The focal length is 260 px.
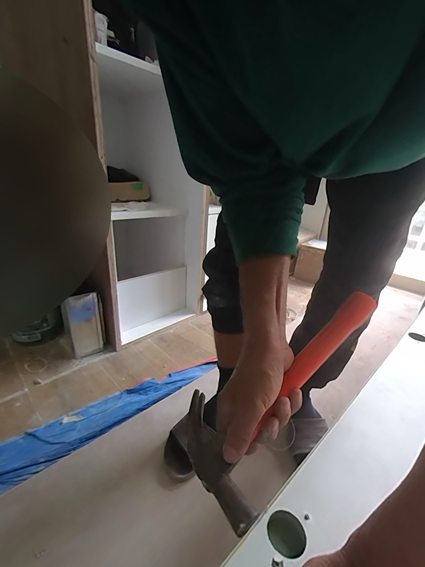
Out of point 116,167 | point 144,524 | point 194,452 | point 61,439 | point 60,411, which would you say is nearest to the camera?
point 194,452

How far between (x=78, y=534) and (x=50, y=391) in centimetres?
40.8

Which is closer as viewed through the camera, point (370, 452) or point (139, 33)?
point (370, 452)

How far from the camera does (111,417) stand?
67.7 centimetres

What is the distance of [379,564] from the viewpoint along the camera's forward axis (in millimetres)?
172

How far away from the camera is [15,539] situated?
17.38 inches

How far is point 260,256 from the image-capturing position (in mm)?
308

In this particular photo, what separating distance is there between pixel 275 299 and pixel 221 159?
0.17 meters

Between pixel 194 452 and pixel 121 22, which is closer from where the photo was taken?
pixel 194 452

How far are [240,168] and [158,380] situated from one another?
2.414ft

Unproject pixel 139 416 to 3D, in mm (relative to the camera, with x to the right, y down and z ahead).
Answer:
(-191, 346, 683)

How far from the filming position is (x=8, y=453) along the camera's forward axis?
59.3cm

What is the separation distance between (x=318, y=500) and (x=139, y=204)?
95.0 centimetres

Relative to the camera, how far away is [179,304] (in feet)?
3.89

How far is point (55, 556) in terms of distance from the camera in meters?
0.42

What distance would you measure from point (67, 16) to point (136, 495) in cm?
118.1

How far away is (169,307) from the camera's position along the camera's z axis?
1.15 meters

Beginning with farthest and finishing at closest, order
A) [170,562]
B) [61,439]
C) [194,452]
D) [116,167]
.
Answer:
1. [116,167]
2. [61,439]
3. [170,562]
4. [194,452]

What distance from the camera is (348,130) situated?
0.21 metres

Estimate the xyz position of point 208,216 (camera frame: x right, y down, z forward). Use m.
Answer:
(-0.015, -0.266, 1.040)

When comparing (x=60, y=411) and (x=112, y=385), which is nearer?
(x=60, y=411)

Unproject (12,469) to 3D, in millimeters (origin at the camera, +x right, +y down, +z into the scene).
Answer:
(-424, 395, 556)

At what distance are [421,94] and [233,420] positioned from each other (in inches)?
12.23
